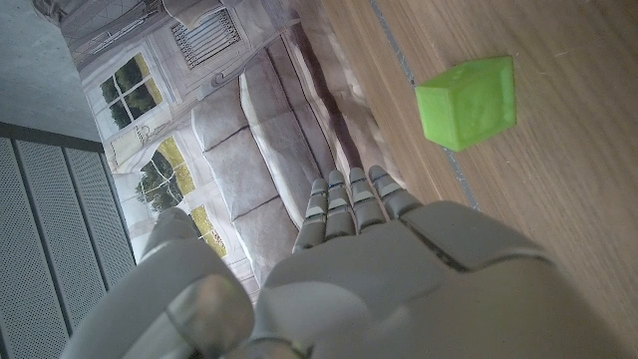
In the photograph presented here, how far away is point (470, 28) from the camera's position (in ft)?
0.659

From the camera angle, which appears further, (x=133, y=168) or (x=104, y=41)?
(x=104, y=41)

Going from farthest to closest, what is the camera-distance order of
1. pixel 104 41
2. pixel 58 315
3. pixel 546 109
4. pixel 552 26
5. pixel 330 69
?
pixel 58 315, pixel 104 41, pixel 330 69, pixel 546 109, pixel 552 26

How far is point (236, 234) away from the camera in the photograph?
0.587 m

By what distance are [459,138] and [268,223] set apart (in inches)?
18.46

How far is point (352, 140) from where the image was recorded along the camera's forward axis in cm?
58.9

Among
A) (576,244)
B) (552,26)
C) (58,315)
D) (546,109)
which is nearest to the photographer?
(552,26)

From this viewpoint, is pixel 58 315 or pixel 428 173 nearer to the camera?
pixel 428 173

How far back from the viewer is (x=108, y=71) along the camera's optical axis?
28.95 inches

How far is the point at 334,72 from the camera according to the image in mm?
614

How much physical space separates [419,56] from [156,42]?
82.0 cm

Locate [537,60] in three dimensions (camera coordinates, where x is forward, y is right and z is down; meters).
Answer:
(0.158, 0.160, -0.082)

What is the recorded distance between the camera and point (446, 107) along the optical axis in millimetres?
191

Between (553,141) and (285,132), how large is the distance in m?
0.496

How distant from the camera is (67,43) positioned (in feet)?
2.525

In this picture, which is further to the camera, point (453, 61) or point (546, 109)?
point (453, 61)

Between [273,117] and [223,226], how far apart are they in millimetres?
301

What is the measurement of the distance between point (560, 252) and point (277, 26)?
2.386 feet

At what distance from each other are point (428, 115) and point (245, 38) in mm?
672

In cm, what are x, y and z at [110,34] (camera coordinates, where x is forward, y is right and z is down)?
(75.0, -68.9, -46.9)

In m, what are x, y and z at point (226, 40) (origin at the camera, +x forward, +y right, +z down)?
(0.695, -0.274, -0.417)

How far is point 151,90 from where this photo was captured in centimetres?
71.5

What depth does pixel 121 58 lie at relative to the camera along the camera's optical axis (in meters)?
0.730
